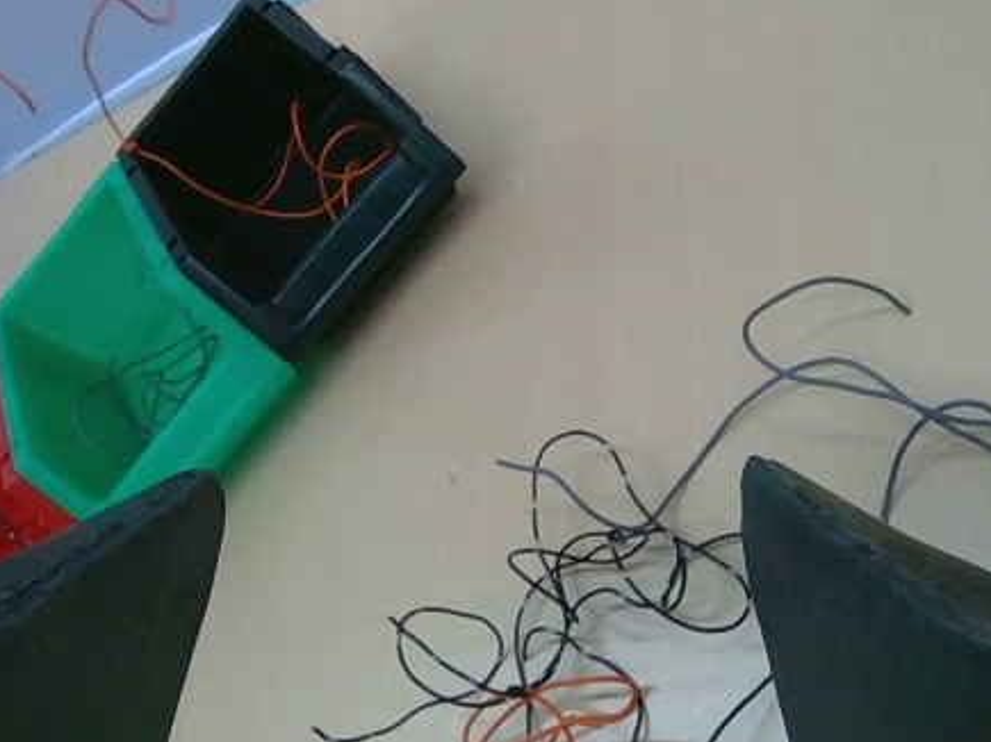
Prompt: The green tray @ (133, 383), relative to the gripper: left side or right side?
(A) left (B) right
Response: A

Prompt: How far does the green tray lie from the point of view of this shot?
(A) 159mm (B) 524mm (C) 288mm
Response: B

